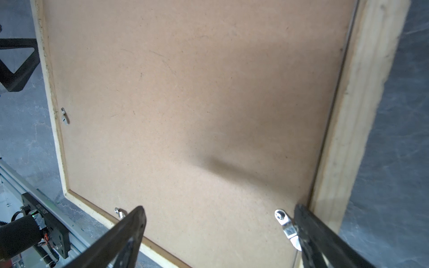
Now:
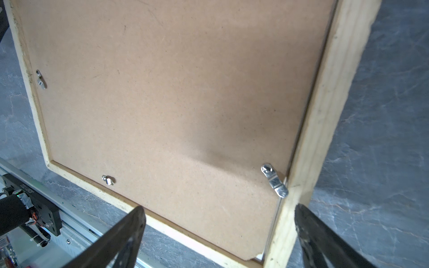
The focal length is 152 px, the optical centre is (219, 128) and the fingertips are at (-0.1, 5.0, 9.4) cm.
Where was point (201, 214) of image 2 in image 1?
[213, 256]
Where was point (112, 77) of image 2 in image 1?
[128, 117]
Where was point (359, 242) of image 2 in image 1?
out of view
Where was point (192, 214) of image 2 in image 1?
[203, 255]
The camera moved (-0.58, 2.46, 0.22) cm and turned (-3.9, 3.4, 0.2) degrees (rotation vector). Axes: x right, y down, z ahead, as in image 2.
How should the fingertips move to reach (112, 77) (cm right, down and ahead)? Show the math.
In image 1: (128, 117)
Lens distortion: small, but non-square pixels can throw off triangulation
Depth ≈ 15.1 cm
Right of the camera ≈ -10.7 cm
Down from the camera ≈ -4.7 cm
From the fingertips = (right, down, depth) - fingertips = (-10.7, -4.7, 15.1) - (-0.1, 5.0, 9.4) = (-10.6, -9.7, 5.7) cm
Between the fingers? no
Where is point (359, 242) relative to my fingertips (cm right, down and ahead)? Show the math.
In image 1: out of view, so can't triangulate
Depth ≈ 11.1 cm
Right of the camera ≈ 10.2 cm
Down from the camera ≈ 7.9 cm
From the fingertips = (right, down, depth) - fingertips = (10.2, 7.9, 11.1) - (-0.1, 5.0, 9.4) = (10.3, 2.9, 1.7) cm
Between the fingers? no
